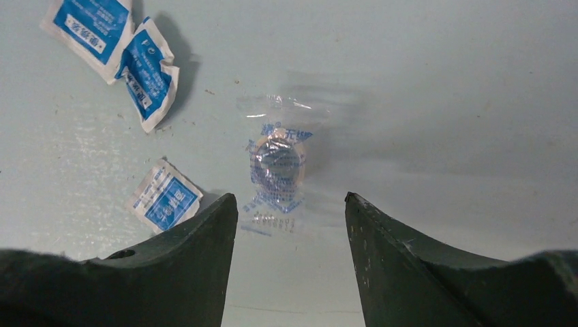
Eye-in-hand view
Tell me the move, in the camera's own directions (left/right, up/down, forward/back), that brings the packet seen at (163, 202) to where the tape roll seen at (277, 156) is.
0.077 meters right, 0.030 meters up and 0.023 meters back

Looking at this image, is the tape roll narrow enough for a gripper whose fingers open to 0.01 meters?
no

